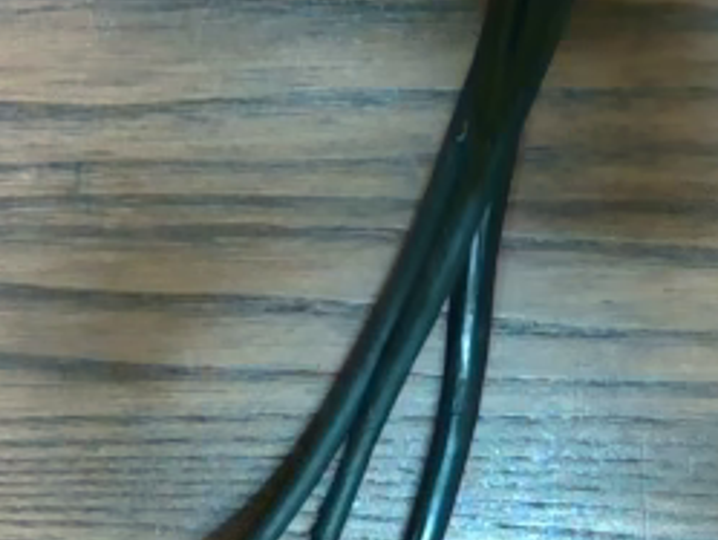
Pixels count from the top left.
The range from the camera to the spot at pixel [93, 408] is 12.4 cm.
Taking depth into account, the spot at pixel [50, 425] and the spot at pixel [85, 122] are 4.1 cm apart.
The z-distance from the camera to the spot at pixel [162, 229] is 11.4 cm.
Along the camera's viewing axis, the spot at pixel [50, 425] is 12.6 cm out.
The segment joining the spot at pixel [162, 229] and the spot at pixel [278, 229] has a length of 1.4 cm.
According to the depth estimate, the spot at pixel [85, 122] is 11.1 cm from the camera.
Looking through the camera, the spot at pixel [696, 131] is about 9.9 cm away.
